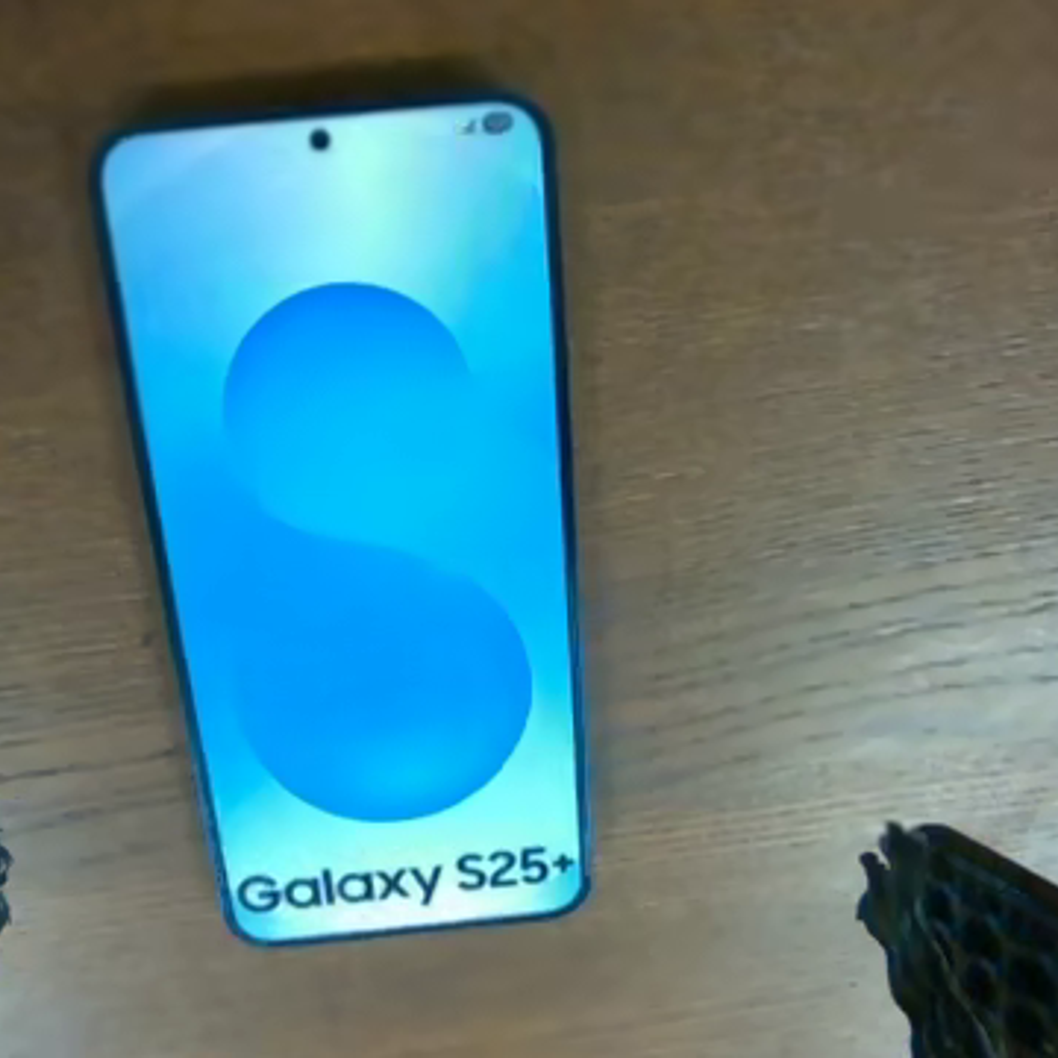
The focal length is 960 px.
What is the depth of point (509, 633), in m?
0.18
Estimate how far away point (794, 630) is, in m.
0.20
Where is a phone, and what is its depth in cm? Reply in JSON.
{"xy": [333, 239], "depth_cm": 15.9}
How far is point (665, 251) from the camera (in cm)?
17.2
